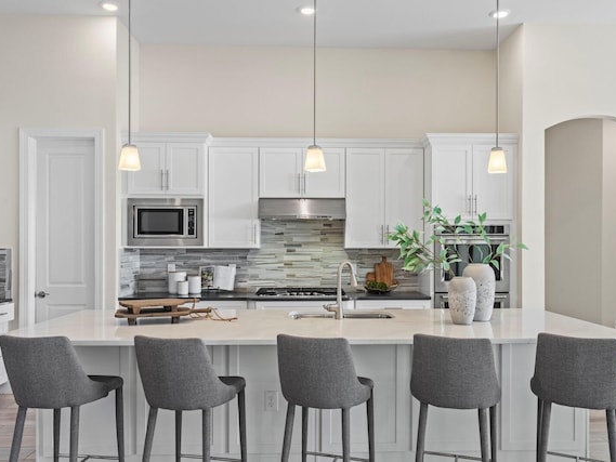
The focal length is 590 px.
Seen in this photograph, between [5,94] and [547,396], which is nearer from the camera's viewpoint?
[547,396]

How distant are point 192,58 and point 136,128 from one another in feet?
2.90

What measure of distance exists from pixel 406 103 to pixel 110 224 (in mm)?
3072

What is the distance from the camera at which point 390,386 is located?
11.0ft

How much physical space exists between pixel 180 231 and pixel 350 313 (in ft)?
6.80

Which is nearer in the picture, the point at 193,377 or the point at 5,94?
the point at 193,377

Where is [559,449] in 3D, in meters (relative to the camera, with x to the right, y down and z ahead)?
(1.45, 1.26, 3.41)

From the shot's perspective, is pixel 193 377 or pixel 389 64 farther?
pixel 389 64

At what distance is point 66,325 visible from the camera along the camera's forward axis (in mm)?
3409

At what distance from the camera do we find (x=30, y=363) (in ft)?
9.10

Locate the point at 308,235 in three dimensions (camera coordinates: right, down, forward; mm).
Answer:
(1, 43, 5966)

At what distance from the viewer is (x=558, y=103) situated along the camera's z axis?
529cm

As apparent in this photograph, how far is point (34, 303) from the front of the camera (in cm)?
523

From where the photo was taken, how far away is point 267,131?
19.4 ft

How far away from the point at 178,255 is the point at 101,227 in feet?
3.01

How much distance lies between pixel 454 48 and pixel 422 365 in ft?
13.3

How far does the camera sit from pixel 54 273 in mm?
5282

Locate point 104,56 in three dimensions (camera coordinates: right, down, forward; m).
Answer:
(-1.77, -1.51, 5.20)

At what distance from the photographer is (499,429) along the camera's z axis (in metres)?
3.38

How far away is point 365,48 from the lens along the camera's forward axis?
5952mm

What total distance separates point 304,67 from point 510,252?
2675 mm
